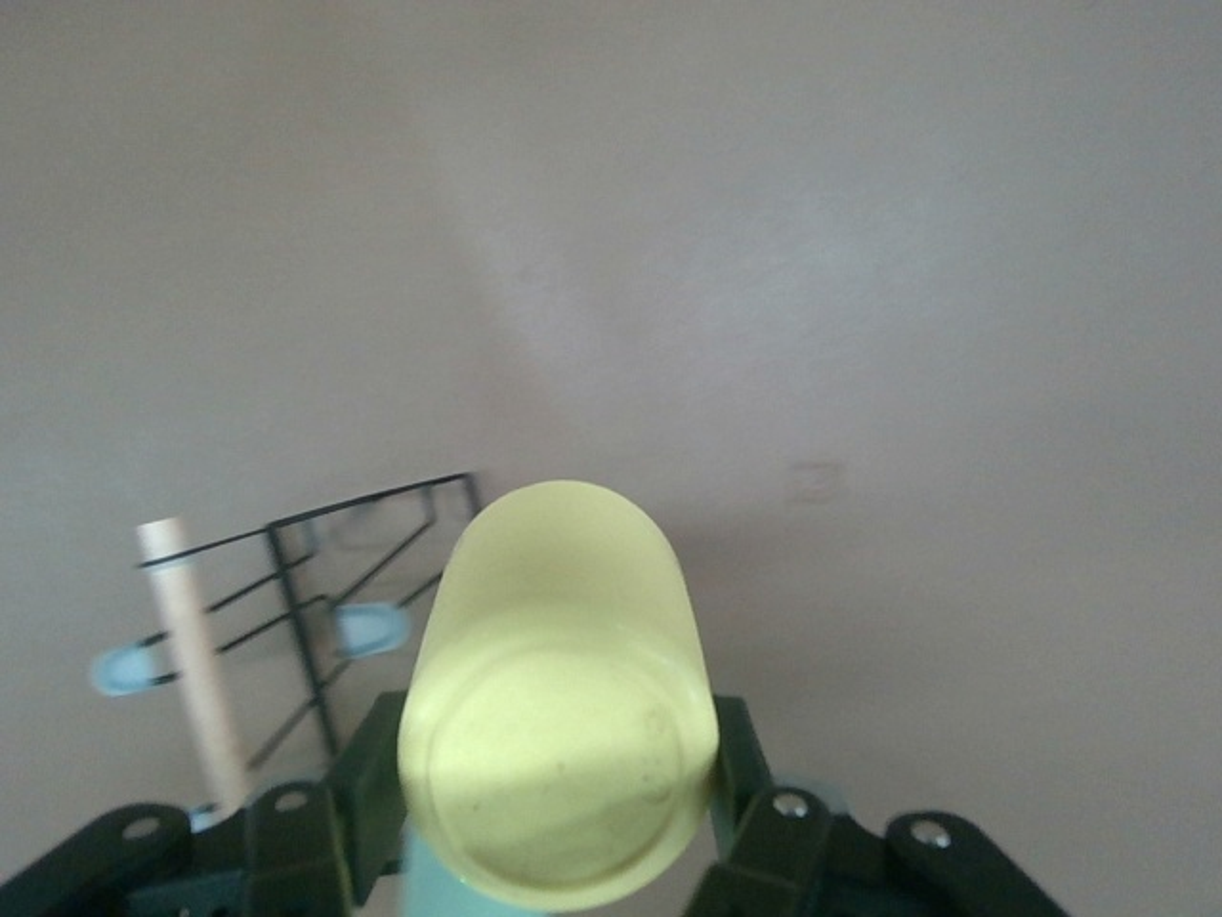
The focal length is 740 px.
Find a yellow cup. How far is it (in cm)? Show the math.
Position in the image: (558, 734)
Edges: (415, 672), (715, 722)
Apparent size = √((715 − 415)² + (722 − 672)²) = 304 px
Real size ≈ 5.4 cm
Distance = focal length × real size ÷ apparent size = 740 × 5.4 ÷ 304 = 13.1 cm
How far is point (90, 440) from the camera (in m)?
0.465
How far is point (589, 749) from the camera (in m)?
0.125
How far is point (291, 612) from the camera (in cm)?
45.0
